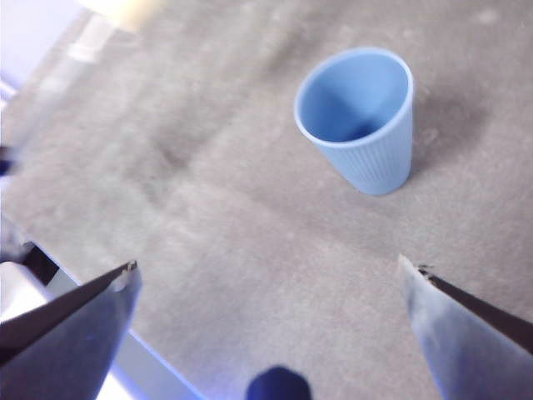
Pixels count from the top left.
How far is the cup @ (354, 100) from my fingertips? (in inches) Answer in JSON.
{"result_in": 8.1}
